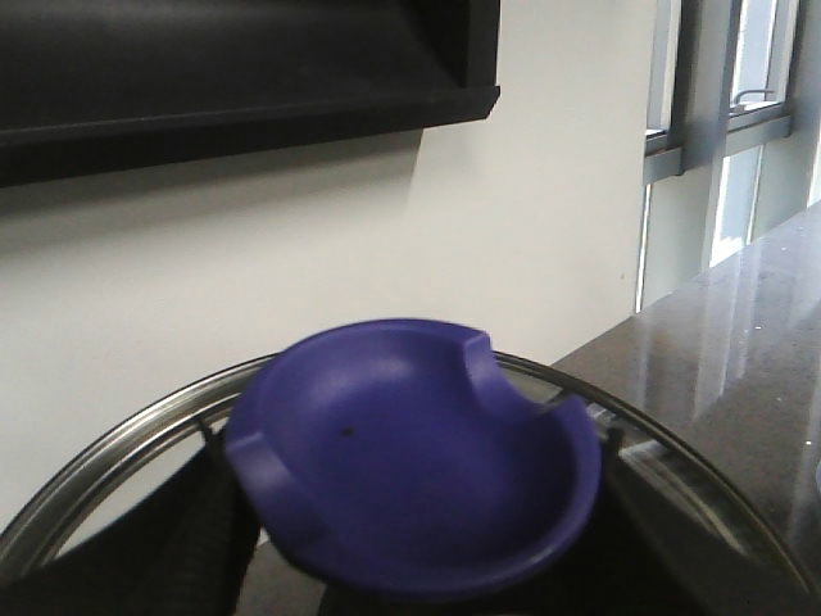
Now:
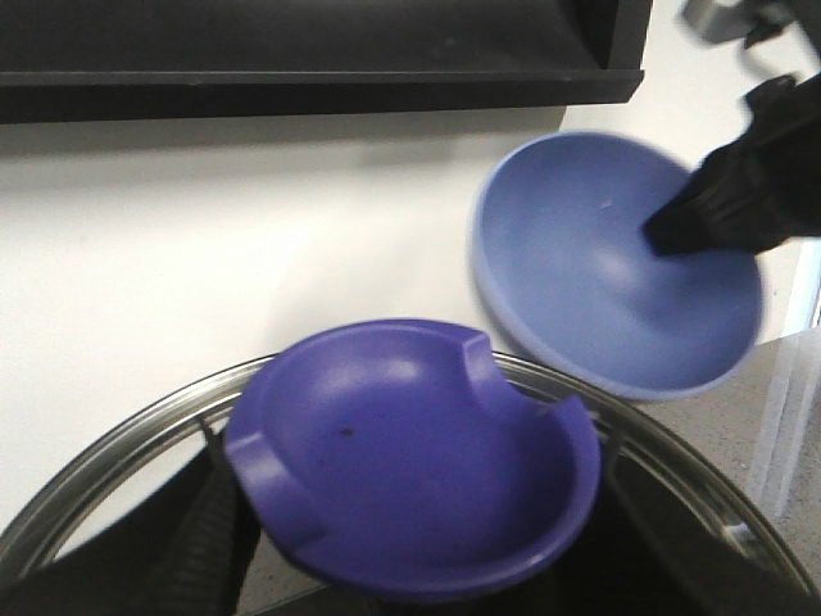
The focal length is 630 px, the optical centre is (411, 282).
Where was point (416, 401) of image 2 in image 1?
moved
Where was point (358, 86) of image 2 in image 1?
[209, 130]
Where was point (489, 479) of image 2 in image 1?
moved
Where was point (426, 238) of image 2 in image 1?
[299, 280]
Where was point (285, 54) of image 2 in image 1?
[112, 100]
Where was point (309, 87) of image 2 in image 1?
[150, 138]
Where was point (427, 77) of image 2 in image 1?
[287, 112]
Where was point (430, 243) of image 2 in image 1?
[304, 285]
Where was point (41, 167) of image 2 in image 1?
out of view
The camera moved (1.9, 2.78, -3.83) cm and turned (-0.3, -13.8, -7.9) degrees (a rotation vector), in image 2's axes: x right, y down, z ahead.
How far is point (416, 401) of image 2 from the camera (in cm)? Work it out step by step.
Match in image 1: it moved, so can't triangulate
Depth ≈ 12.4 cm
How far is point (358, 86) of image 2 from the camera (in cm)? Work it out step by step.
Match in image 1: (209, 130)
Lens distortion: small
With the camera's turn undone = (209, 130) rotated by (0.3, 13.8, 7.9) degrees = (388, 118)
Disparity in y = 118 − 86 = 32 px
Pixels from centre = 118 − 282 = -164 px
Depth = (focal length × move down − pixels from centre × move ahead) / disparity = (630 × 2.78 − (-164) × (-3.83)) / 32 = (1751.4 − 628.12) / 32 = 1123.28 / 32 = 35.1 cm
